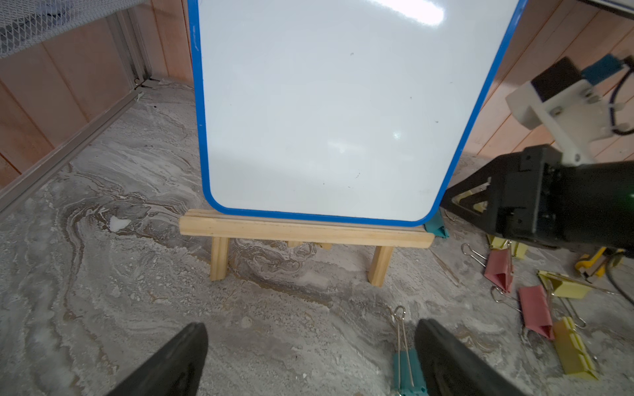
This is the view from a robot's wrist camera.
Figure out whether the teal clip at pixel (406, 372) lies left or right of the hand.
right
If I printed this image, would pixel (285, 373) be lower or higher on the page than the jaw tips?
lower
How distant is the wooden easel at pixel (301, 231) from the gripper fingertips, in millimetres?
about 95 mm
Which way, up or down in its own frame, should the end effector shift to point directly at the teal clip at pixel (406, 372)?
down
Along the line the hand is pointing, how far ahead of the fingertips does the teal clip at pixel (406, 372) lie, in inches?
about 1.9 in
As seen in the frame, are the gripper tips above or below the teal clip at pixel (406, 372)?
above
